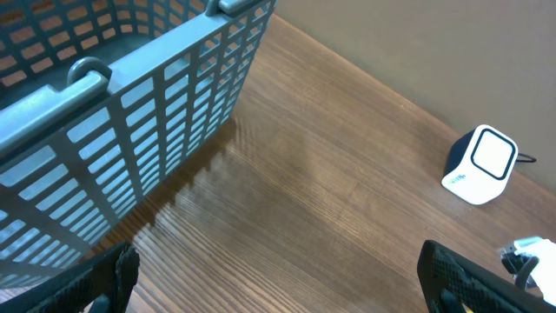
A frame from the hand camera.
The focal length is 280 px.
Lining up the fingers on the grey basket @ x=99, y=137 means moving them 11.5 centimeters left and 0.4 centimeters up.
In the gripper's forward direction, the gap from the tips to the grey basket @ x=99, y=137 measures 9.7 centimeters.
